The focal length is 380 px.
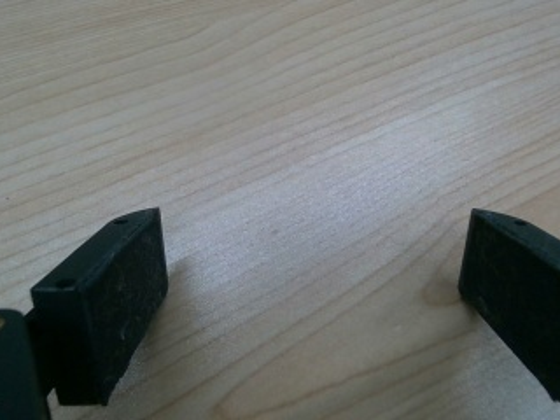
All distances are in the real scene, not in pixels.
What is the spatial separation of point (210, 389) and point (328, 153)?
0.256 ft

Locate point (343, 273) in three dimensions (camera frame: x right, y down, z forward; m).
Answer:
(0.018, 0.018, 0.107)

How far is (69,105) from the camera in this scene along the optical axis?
0.441 ft

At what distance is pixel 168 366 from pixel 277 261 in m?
0.04

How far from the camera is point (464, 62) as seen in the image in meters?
0.15

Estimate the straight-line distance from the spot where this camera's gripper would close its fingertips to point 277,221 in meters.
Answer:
0.01

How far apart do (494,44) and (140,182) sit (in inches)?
5.72

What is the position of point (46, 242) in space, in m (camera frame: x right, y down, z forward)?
(-0.068, 0.009, 0.110)

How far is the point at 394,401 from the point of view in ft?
0.30

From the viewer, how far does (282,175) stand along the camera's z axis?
0.398 ft

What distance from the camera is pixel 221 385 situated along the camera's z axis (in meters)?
0.09

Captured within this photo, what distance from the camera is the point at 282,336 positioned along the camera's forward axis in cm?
9.8

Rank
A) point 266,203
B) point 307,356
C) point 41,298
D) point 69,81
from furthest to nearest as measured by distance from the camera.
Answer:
point 69,81
point 266,203
point 307,356
point 41,298

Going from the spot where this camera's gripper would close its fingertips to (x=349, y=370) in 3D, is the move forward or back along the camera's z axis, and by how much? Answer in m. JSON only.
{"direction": "back", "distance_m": 0.019}

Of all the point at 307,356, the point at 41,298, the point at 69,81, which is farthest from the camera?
the point at 69,81

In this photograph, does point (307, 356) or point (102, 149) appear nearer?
point (307, 356)

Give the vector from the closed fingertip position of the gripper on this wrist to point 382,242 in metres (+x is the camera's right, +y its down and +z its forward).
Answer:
(0.021, 0.002, -0.003)

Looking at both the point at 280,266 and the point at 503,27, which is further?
the point at 503,27

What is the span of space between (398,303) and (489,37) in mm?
120

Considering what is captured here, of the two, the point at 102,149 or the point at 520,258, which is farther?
the point at 102,149

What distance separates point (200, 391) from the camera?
92 millimetres

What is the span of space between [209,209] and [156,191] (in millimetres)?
18

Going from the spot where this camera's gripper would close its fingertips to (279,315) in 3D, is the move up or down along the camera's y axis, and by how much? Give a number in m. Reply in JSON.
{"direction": "down", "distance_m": 0.021}

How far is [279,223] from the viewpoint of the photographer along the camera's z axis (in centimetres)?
11.4

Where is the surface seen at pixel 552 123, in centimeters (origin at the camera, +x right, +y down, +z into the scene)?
(9.5, -3.0, 13.3)

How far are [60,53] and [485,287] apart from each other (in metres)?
0.17

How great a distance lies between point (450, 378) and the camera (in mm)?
94
